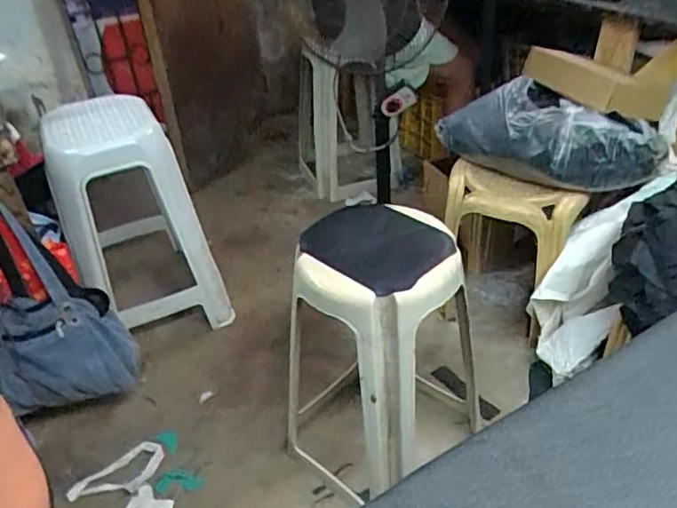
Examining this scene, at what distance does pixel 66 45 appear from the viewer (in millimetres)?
2510

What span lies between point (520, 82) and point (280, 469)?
1056mm

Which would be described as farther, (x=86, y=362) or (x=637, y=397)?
(x=86, y=362)

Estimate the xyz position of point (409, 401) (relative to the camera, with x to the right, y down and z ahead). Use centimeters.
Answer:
(12.5, 26.2, 100.4)

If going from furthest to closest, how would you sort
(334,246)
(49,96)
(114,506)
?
(49,96) > (114,506) > (334,246)

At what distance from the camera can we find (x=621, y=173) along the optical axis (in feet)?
4.110

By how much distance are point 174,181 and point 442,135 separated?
0.707 m

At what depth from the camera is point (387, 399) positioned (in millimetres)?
995

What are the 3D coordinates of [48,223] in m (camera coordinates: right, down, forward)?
(-0.750, -0.079, 1.463)

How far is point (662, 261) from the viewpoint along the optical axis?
1.053 metres

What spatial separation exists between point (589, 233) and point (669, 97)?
0.428 m

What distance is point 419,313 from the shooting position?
92.3cm

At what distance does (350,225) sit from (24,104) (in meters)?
1.965

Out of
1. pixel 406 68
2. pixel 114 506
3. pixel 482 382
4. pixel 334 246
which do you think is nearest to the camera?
pixel 334 246

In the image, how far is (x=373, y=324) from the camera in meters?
0.916

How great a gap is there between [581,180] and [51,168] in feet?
4.017

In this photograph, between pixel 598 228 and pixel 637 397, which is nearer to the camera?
pixel 637 397

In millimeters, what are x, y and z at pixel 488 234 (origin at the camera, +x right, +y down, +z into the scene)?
(422, -56, 1597)

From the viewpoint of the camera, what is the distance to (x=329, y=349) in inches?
59.84

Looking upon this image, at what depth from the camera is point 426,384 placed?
1.427 metres

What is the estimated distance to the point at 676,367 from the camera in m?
0.472

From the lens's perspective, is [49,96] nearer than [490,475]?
No

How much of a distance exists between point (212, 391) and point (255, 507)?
357 mm
